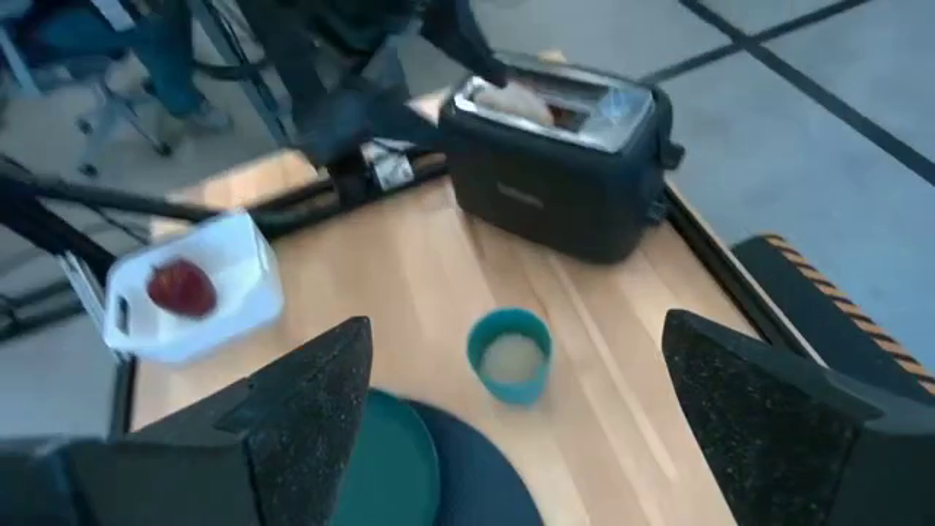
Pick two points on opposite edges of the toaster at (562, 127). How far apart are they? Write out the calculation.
Real size ~ 20.4 cm
Opposite edges: (527, 238), (582, 68)
Size in the image = sqrt((582 - 527)**2 + (238 - 68)**2) = 179 px
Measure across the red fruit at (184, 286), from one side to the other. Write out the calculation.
Real size ~ 6.5 cm
Opposite edges: (172, 311), (196, 264)
Size in the image = sqrt((196 - 172)**2 + (311 - 264)**2) = 53 px
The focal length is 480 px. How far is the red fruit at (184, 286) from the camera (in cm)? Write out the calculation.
Depth = focal length * real size / size in the image = 480 * 6.5 / 53 = 58.9 cm
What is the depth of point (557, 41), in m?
2.310
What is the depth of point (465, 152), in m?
0.544
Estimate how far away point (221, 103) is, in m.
2.488
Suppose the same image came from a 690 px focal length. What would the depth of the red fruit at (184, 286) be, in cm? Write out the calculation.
Depth = focal length * real size / size in the image = 690 * 6.5 / 53 = 84.6 cm
